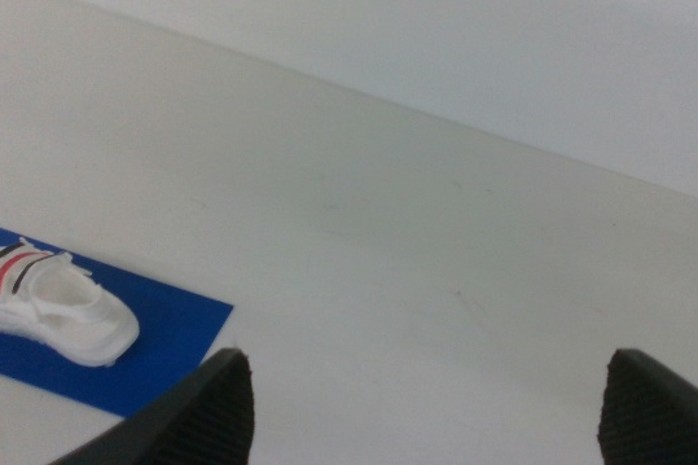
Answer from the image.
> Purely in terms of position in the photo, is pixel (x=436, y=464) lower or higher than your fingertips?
lower
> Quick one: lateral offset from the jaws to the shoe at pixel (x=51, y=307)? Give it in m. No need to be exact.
0.22 m to the left
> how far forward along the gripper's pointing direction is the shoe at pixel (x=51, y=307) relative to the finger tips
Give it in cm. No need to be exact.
22 cm
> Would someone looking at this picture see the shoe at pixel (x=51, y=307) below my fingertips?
no
